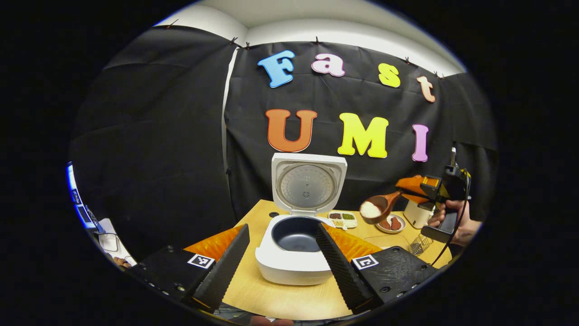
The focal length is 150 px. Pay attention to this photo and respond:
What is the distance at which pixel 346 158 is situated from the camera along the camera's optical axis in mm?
797

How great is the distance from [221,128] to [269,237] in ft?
2.590

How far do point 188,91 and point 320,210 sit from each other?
887 mm

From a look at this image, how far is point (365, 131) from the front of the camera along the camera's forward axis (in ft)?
2.463

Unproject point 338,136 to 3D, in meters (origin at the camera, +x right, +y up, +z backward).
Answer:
(0.289, 0.190, -0.789)

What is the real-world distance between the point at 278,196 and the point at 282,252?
0.741 feet

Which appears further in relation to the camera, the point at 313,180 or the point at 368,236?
the point at 368,236

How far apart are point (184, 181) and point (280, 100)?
0.771m

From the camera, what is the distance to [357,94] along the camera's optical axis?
70.5 centimetres

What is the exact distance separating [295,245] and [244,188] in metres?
0.617

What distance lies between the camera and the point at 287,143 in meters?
0.839

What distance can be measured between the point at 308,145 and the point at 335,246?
0.762 m

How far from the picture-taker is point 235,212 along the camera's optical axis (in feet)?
3.222

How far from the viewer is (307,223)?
0.464m

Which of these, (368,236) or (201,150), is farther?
(201,150)

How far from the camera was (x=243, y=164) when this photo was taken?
2.929ft

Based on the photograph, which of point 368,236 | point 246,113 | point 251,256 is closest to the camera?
point 251,256

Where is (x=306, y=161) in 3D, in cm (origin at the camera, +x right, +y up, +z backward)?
(4.9, 1.1, -40.0)

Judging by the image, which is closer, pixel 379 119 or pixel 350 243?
pixel 350 243

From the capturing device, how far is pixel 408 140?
67.3 centimetres

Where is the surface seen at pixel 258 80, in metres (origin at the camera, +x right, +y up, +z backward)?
(-0.196, 0.628, -0.780)

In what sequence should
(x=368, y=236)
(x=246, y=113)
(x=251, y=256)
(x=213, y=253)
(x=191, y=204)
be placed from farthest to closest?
(x=246, y=113)
(x=191, y=204)
(x=368, y=236)
(x=251, y=256)
(x=213, y=253)

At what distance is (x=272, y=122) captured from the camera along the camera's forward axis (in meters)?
0.829
